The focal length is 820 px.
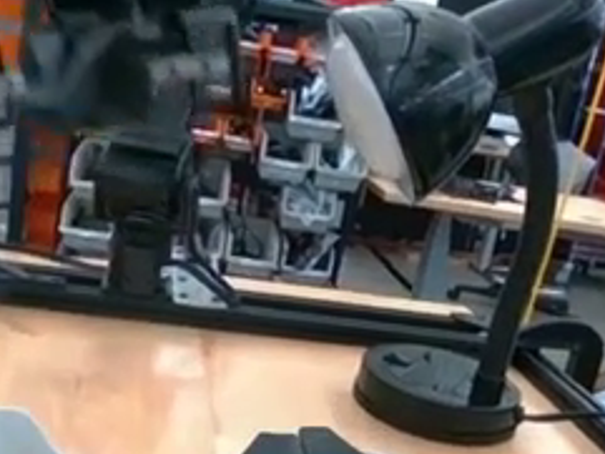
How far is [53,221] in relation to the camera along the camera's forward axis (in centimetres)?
245.5

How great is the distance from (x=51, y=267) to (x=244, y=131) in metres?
1.665

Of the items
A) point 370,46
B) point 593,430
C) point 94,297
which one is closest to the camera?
point 370,46

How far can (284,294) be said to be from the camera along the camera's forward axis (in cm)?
85.2

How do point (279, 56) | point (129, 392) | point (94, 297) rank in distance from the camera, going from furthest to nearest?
point (279, 56)
point (94, 297)
point (129, 392)

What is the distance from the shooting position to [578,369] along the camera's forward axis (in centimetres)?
79.1

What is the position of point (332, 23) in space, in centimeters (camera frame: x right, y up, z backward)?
(1.6, 12.0, -50.7)

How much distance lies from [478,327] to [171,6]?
0.458 m

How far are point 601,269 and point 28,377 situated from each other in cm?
394.2

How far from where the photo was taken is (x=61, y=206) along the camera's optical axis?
2.452m

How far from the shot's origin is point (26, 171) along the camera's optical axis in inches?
96.31

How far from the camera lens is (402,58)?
0.499m

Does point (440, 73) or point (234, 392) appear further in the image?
point (234, 392)

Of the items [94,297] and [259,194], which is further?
[259,194]

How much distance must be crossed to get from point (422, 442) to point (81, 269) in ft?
1.255

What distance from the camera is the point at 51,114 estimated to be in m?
0.501

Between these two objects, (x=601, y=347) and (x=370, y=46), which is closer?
(x=370, y=46)

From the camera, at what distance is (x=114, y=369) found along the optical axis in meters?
0.591

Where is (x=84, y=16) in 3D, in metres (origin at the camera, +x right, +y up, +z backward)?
(-0.132, 0.126, -0.493)

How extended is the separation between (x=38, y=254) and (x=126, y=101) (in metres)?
0.390

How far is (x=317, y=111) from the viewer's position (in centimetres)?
228.2

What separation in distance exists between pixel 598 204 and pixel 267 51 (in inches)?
49.59

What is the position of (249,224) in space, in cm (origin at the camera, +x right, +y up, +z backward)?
(-16.1, 0.3, -239.5)
